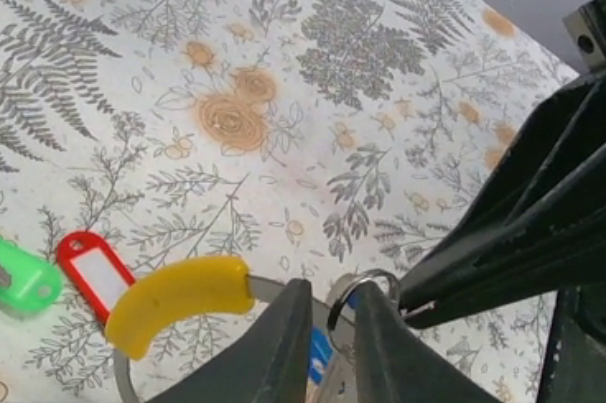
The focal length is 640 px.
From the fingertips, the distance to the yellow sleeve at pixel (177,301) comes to five centimetres.
